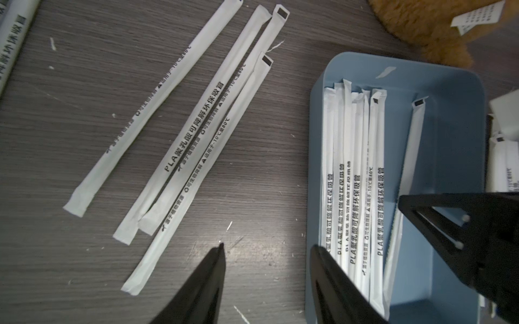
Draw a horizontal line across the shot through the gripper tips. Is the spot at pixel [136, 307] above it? no
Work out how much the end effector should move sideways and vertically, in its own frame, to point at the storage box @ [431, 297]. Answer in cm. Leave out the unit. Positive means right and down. (20, 15)
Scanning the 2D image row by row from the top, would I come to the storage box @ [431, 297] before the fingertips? no
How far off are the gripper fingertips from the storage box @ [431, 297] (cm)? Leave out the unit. 26
